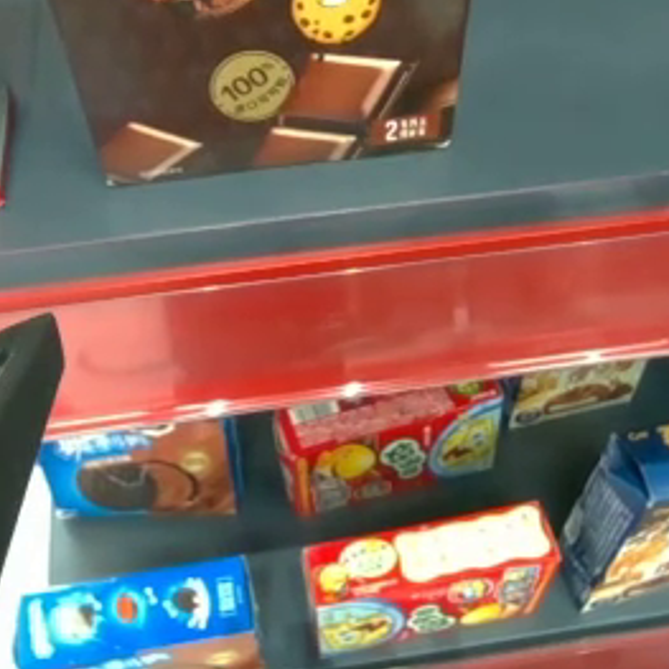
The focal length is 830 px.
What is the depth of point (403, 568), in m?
0.477
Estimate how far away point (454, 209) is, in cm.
19.0
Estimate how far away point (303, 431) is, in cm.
51.2
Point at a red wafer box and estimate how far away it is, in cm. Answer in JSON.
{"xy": [431, 578], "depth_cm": 47.4}
